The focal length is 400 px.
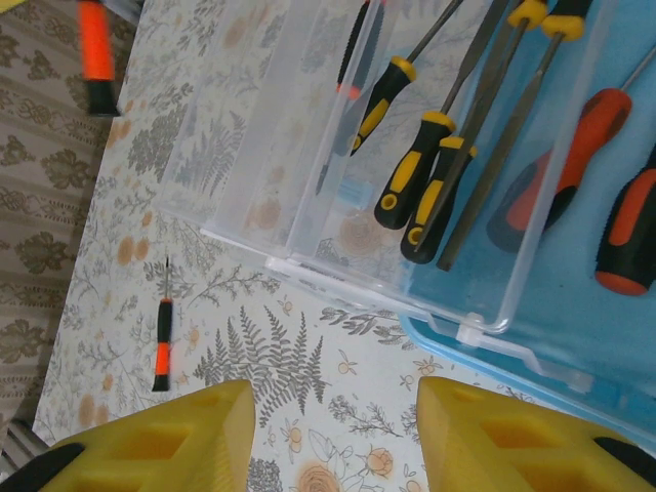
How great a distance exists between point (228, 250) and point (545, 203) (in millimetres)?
309

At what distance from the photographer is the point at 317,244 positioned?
188 mm

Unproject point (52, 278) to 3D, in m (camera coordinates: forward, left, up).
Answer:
(0.650, 0.457, -0.053)

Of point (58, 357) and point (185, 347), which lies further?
point (58, 357)

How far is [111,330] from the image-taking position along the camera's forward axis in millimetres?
497

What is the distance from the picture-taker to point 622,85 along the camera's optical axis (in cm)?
22.4

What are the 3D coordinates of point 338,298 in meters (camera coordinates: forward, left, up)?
(0.308, -0.006, -0.041)

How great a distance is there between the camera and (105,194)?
0.590m

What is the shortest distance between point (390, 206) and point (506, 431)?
0.135 m

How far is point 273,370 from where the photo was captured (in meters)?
0.331

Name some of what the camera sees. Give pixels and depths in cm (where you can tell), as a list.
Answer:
- clear lid [257, 154]
- loose driver [162, 343]: 41.4 cm
- open case [574, 309]: 21.7 cm

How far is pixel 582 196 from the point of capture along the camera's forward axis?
22.6 centimetres

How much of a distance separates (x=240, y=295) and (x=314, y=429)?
0.139m

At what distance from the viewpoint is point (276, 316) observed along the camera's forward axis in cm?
34.2

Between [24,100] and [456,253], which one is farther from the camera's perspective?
[24,100]

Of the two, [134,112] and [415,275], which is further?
[134,112]

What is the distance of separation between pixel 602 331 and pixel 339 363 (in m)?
0.167

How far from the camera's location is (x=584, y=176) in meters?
0.227
